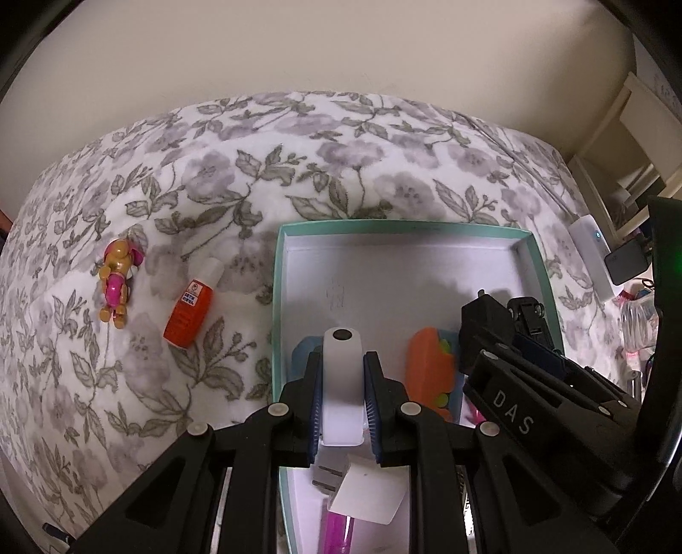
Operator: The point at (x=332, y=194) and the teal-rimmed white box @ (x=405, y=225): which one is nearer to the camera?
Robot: teal-rimmed white box @ (x=405, y=225)
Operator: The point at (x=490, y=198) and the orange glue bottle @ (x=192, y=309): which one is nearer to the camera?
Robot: orange glue bottle @ (x=192, y=309)
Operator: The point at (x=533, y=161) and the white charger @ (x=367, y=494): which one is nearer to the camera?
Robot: white charger @ (x=367, y=494)
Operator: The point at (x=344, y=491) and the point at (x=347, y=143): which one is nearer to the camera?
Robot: point at (x=344, y=491)
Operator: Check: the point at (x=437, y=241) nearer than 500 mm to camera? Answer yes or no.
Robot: Yes.
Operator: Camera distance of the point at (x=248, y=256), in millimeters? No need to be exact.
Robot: 207
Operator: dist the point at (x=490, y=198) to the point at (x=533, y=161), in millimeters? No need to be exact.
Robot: 172
